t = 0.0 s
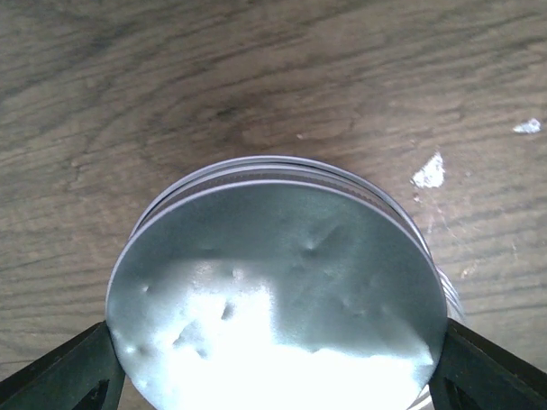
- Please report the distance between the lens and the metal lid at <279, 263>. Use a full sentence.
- The metal lid at <279, 263> lies at roughly 7.7 cm from the camera.
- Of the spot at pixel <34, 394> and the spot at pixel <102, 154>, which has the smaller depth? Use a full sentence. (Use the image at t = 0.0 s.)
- Between the spot at pixel <102, 154> and the spot at pixel <34, 394>, the nearer to the camera turns out to be the spot at pixel <34, 394>.
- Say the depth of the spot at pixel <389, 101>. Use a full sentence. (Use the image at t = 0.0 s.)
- The spot at pixel <389, 101> sits 14.5 cm from the camera.
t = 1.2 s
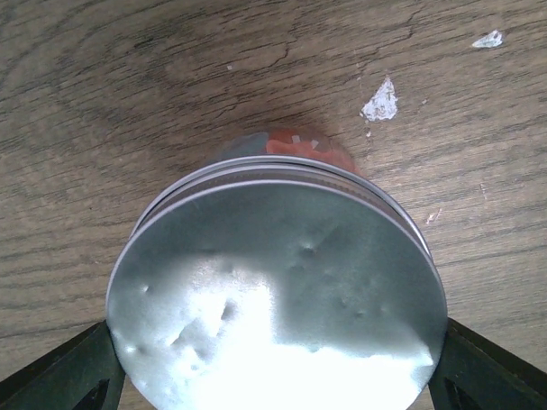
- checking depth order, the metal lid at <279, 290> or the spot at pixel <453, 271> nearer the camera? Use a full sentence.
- In the comparison between the metal lid at <279, 290> and the spot at pixel <453, 271>, the closer to the camera is the metal lid at <279, 290>.
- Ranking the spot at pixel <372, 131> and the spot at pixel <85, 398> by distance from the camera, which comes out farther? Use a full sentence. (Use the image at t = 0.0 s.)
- Between the spot at pixel <372, 131> and the spot at pixel <85, 398>, the one lying at greater depth is the spot at pixel <372, 131>.
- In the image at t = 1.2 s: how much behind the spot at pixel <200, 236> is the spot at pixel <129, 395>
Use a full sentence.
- With the spot at pixel <200, 236> set to zero depth, the spot at pixel <129, 395> sits at 12.9 cm.
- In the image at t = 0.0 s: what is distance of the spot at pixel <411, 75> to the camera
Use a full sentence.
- The spot at pixel <411, 75> sits 14.1 cm from the camera.
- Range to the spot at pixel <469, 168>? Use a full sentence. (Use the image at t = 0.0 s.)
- In camera coordinates, the spot at pixel <469, 168> has a depth of 15.3 cm.
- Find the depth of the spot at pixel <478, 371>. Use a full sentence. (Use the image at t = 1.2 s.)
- In camera coordinates, the spot at pixel <478, 371> has a depth of 6.5 cm.
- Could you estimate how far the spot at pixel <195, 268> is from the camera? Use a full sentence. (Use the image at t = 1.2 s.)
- The distance between the lens and the spot at pixel <195, 268> is 7.6 cm.
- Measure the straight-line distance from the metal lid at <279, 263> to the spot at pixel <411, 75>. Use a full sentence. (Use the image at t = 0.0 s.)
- The segment joining the metal lid at <279, 263> and the spot at pixel <411, 75> has a length of 10.6 cm.
